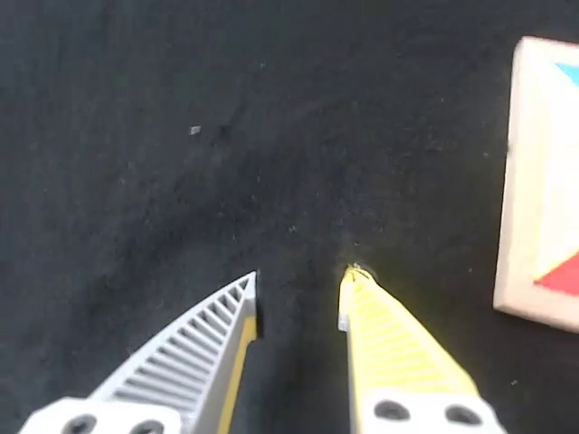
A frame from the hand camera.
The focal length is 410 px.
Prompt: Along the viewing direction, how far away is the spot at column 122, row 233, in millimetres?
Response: 165 mm.

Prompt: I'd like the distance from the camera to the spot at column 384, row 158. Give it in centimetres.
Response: That's 17.1 cm.

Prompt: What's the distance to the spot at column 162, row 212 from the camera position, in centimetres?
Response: About 16.7 cm from the camera.

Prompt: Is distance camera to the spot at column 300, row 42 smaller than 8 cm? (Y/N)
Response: N

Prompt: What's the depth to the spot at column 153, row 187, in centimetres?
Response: 17.1 cm, roughly.

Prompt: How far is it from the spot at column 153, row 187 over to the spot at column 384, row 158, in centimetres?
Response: My estimate is 9.6 cm.

